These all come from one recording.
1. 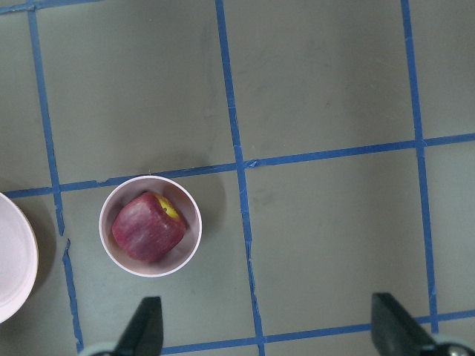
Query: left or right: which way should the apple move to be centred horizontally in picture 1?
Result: right
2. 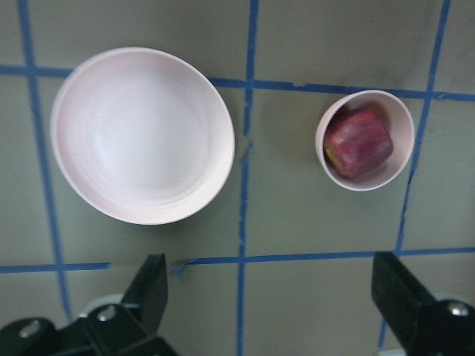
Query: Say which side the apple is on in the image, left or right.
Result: right
